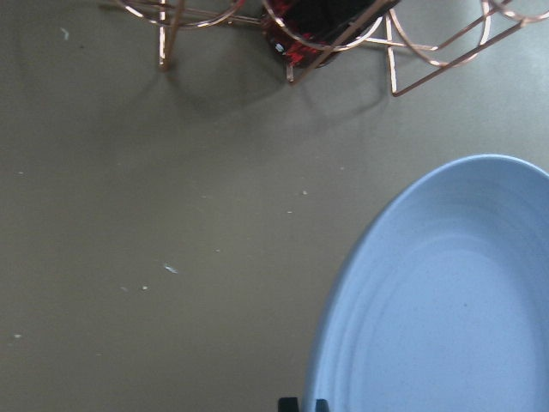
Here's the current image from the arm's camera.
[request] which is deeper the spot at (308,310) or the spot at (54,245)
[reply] The spot at (308,310).
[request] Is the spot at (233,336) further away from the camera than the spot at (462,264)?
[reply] Yes.
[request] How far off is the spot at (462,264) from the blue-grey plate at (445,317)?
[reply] ~1.2 in.
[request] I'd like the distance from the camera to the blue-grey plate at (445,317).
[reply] ~8.3 in.
